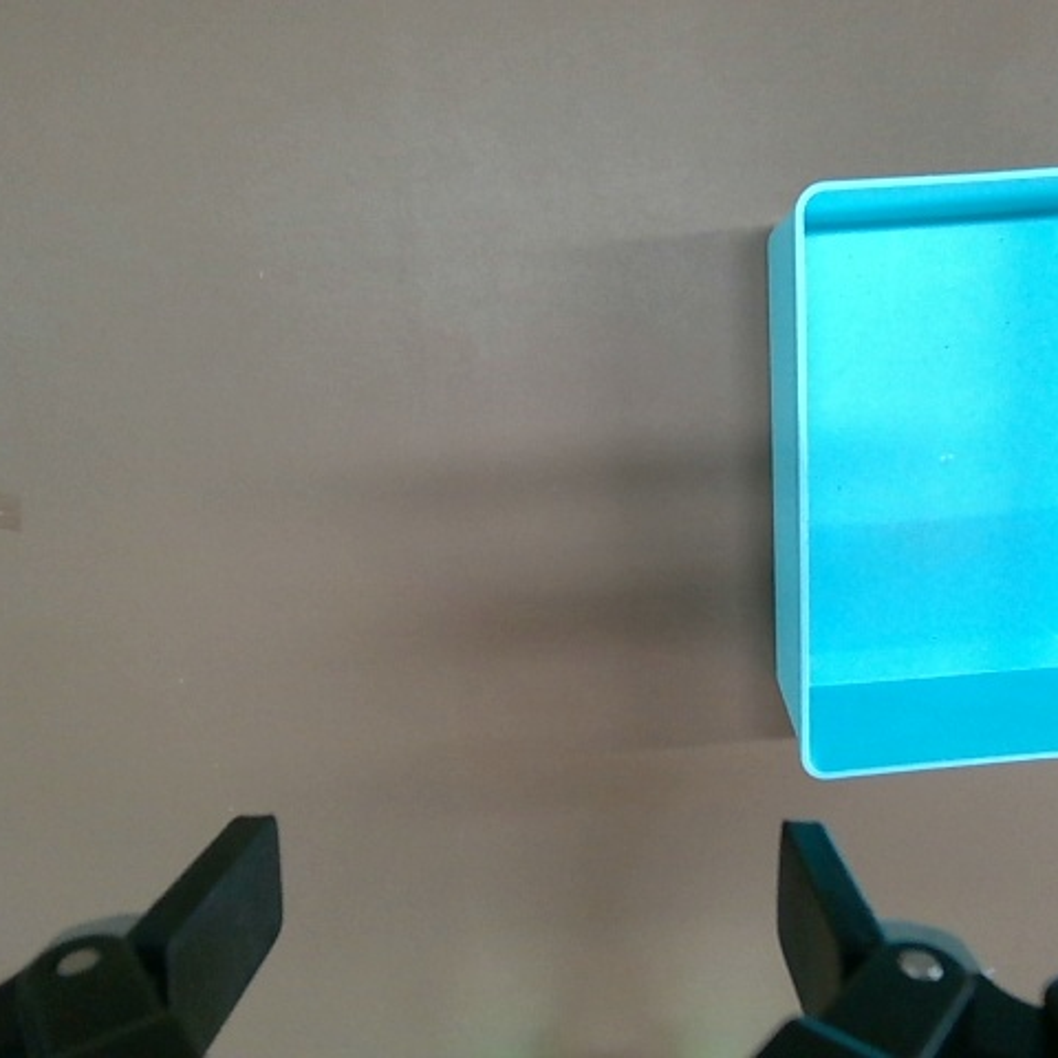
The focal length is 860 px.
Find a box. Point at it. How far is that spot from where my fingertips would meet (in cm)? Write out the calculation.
Where the fingertips would meet: at (537, 843), depth ≈ 16.4 cm
Box: at (1017, 353), depth ≈ 52.5 cm
Ahead = object depth − fingertip depth = 52.5 − 16.4 = 36.1 cm
Right of the fingertips ≈ 27.3 cm
Down from the fingertips ≈ -17.0 cm
Total distance = √(ahead² + right² + down²) = √(36.1² + 27.3² + (-17.0)²) = 48.3 cm
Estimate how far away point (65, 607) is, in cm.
55.0
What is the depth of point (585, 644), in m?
0.566
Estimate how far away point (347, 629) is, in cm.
55.9
